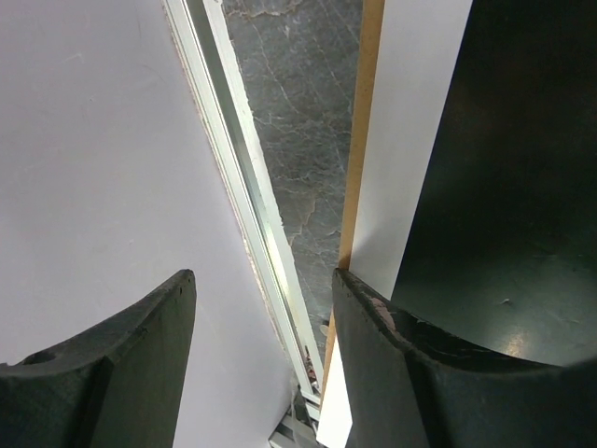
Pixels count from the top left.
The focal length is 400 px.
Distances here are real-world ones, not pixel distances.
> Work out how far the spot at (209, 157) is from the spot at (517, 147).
About 7.0 inches.
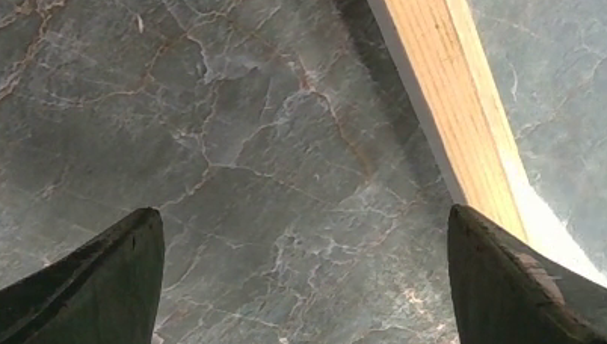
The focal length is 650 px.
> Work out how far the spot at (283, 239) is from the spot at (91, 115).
About 2.4 inches.
